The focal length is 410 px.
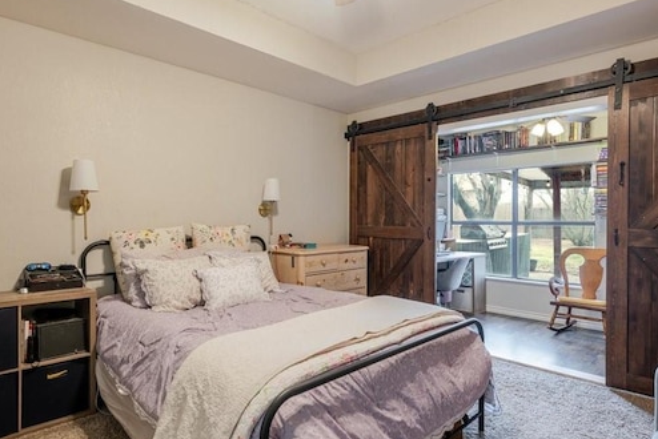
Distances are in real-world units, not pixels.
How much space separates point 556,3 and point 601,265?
3.15m

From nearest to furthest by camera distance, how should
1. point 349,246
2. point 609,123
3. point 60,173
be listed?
point 60,173 → point 609,123 → point 349,246

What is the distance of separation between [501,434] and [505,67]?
2.89 meters

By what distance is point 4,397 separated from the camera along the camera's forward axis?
86.7 inches

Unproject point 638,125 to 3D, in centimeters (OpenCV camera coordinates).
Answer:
(227, -69, 315)

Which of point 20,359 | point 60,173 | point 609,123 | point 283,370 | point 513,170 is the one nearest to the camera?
point 283,370

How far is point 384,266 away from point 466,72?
86.0 inches

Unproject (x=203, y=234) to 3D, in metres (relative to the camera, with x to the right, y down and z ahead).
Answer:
(-1.06, 0.13, 3.32)

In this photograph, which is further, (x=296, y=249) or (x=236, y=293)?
(x=296, y=249)

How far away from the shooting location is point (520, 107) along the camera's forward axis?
3.74m

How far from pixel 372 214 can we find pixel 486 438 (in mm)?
2778

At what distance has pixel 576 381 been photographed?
133 inches

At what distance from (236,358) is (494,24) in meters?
3.01

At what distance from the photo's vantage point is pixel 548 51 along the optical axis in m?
3.31

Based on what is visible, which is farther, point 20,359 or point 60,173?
point 60,173

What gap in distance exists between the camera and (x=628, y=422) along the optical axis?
8.85 feet

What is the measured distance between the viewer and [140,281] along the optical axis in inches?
102

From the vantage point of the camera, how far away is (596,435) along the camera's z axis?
2524mm

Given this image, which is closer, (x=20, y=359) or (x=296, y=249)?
(x=20, y=359)

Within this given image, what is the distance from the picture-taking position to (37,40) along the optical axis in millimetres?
2657

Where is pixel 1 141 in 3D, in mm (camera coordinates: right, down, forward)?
(-2146, -510, 2522)

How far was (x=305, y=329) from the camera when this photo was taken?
2009 mm

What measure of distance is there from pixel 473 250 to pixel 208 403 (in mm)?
5651
